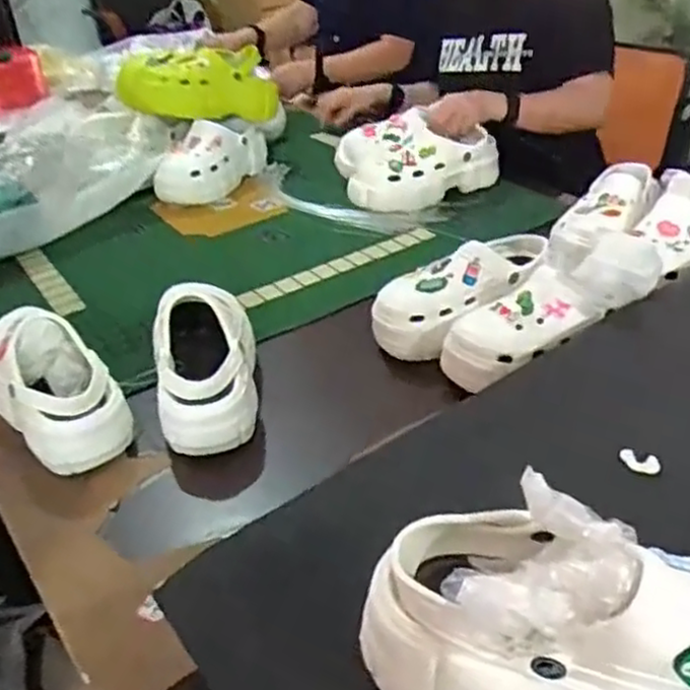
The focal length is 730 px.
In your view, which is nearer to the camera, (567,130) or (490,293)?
(490,293)

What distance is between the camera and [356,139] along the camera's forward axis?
1.256 metres

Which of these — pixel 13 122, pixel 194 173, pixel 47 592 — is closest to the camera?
pixel 47 592

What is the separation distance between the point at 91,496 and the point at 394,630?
1.407ft

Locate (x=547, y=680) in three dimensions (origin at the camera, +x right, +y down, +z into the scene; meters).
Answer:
(0.096, 0.159, 0.347)

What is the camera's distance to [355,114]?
1.566 m

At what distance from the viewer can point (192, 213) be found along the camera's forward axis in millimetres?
1238

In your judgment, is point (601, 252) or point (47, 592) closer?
point (47, 592)

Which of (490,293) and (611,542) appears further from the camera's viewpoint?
(490,293)

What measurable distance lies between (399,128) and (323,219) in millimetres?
204

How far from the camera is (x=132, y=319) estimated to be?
1057 millimetres

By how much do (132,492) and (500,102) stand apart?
2.998ft

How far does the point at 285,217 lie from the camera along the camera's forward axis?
1.244m

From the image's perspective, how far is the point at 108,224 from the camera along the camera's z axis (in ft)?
3.825

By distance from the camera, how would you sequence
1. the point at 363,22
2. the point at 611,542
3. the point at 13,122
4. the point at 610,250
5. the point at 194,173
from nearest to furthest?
the point at 611,542, the point at 610,250, the point at 194,173, the point at 13,122, the point at 363,22

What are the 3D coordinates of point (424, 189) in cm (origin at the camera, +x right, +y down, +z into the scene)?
(13.0, -25.3, 118.7)

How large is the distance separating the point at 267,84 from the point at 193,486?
2.959 ft

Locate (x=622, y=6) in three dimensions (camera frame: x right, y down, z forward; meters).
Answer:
(0.920, -1.121, 2.419)

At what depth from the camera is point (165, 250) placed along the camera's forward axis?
1.152m

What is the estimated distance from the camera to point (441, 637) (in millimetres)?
358

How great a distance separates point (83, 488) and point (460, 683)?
1.561ft

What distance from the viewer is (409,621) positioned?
38.0 cm

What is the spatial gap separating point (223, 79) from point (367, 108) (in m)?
0.383
